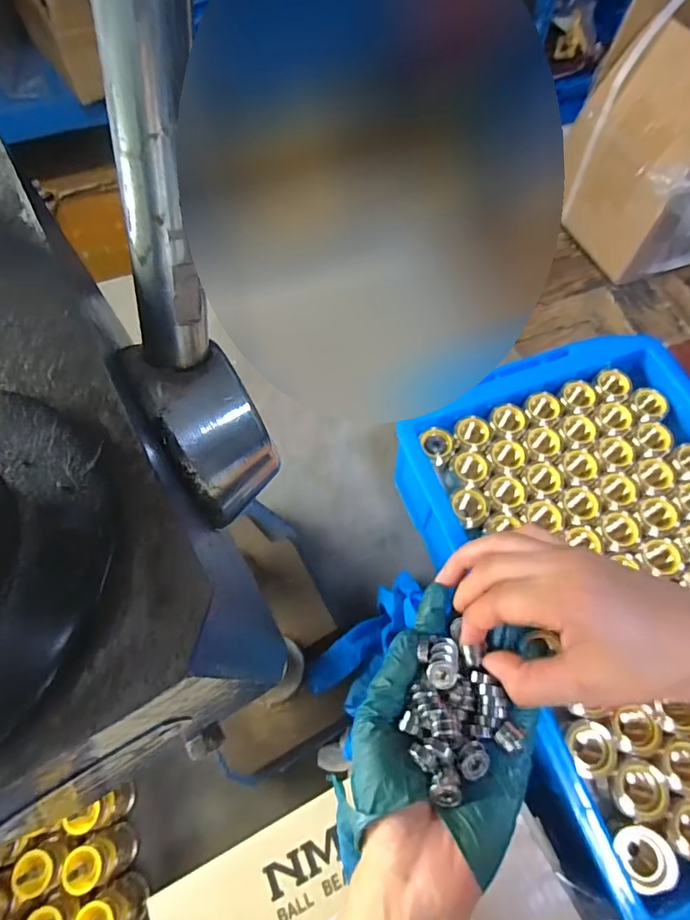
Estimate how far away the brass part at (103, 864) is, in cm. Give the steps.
Edges: (61, 887), (134, 833)
Real size ≈ 6.3 cm
Apparent size = sqrt((134 - 61)^2 + (887 - 833)^2) = 91 px
Focal length ≈ 480 px
Distance from the camera = focal length * real size / apparent size = 480 * 6.3 / 91 = 33.2 cm
